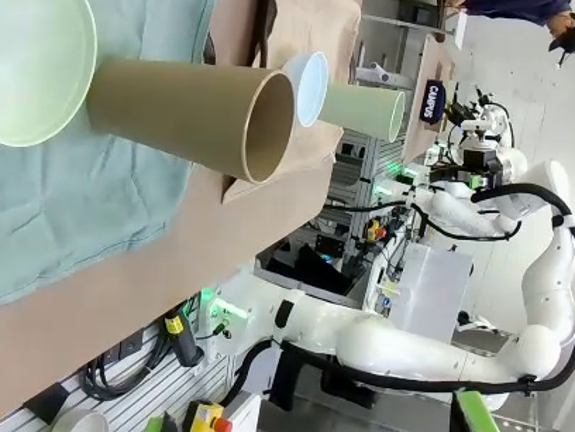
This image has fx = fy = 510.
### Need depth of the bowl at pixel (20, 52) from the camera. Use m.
0.33 metres

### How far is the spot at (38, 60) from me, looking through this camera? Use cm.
34 centimetres

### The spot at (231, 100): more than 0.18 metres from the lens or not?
Yes

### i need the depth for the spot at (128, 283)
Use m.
0.61 metres

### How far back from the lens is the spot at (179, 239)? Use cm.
69 centimetres

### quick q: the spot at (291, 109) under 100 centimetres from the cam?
Yes

